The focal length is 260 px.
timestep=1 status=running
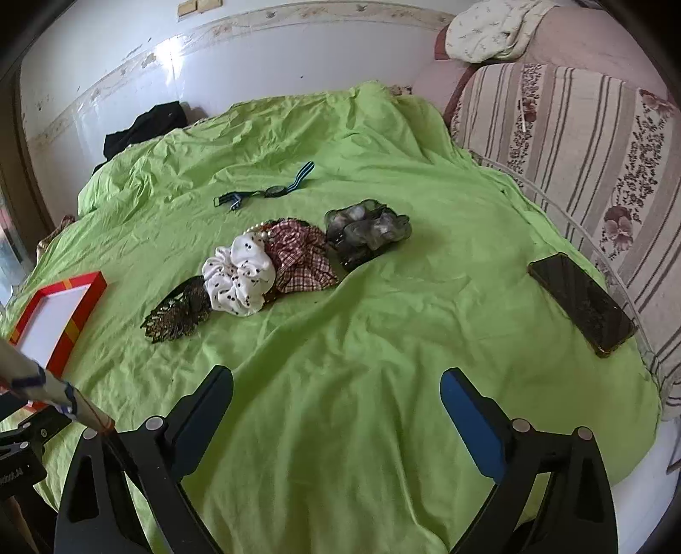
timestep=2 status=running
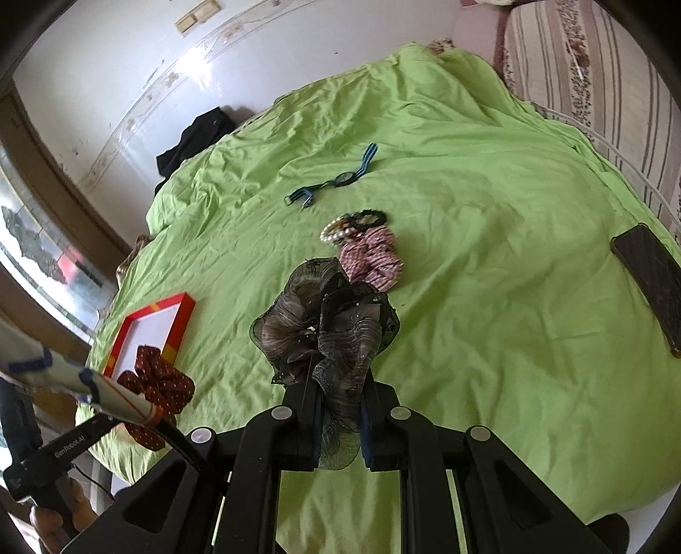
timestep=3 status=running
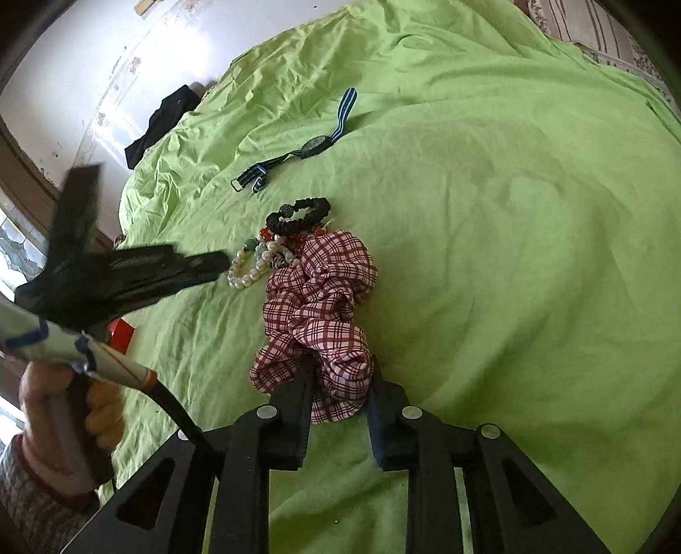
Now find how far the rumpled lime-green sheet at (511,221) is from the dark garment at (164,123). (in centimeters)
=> 82.7 centimeters
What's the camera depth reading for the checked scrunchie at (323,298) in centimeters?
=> 11.9 centimeters
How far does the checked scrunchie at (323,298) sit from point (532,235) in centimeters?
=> 10.7 centimeters
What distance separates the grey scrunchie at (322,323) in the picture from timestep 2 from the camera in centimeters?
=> 10.7 centimeters
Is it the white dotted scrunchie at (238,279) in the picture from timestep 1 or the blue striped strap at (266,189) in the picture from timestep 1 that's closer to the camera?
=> the white dotted scrunchie
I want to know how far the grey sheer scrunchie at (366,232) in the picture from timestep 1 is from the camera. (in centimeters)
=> 25.3 centimeters
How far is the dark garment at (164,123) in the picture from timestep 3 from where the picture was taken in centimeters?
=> 50.3 centimeters
